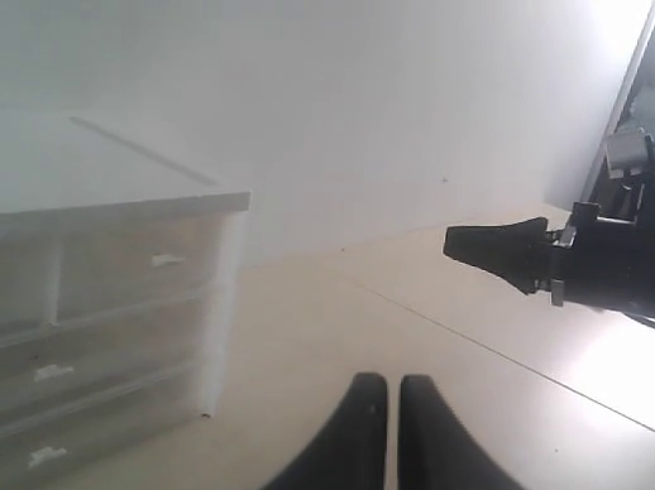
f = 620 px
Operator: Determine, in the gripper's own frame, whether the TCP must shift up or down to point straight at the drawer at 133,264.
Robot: It's down in the gripper's frame.
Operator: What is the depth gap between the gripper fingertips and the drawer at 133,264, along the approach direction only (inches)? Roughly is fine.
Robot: 13in along the approach axis.
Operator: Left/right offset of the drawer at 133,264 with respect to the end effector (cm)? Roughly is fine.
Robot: My estimate is 20cm to the left.
